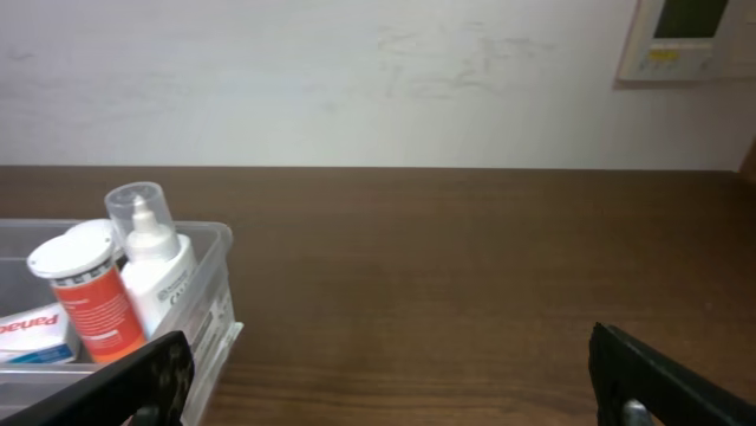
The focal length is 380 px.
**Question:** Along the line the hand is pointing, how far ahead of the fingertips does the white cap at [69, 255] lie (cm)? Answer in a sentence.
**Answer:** The forward offset of the white cap at [69, 255] from the gripper's fingertips along the gripper's axis is 8.7 cm.

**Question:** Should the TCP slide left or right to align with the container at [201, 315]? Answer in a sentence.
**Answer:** With the gripper as reference, the container at [201, 315] sits to the left.

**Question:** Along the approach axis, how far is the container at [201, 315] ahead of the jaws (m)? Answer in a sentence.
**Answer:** The forward distance from the fingertips along the approach axis to the container at [201, 315] is 0.118 m.

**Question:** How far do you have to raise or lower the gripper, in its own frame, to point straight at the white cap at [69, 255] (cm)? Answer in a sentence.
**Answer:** The up/down offset of the white cap at [69, 255] from the tool axis, in the end effector's frame, is 2.5 cm down.

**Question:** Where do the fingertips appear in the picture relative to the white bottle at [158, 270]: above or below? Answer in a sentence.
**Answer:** The fingertips appear below the white bottle at [158, 270] in the picture.

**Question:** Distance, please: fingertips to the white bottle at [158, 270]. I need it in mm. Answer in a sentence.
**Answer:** The distance separating the white bottle at [158, 270] from the fingertips is 192 mm.

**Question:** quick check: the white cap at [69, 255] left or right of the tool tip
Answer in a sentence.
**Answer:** Horizontally, the white cap at [69, 255] is offset from the gripper to the left.

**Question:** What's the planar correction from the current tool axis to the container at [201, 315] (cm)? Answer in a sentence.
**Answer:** In the gripper's own frame, pointing the fingers straight at the container at [201, 315] calls for a shift of 10.9 cm to the left and 8.7 cm down.

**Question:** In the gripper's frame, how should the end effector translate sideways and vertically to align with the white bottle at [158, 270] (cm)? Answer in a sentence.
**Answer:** Aligning the claw with the white bottle at [158, 270] in the gripper's frame takes 13.3 cm to the left and 5.9 cm down.

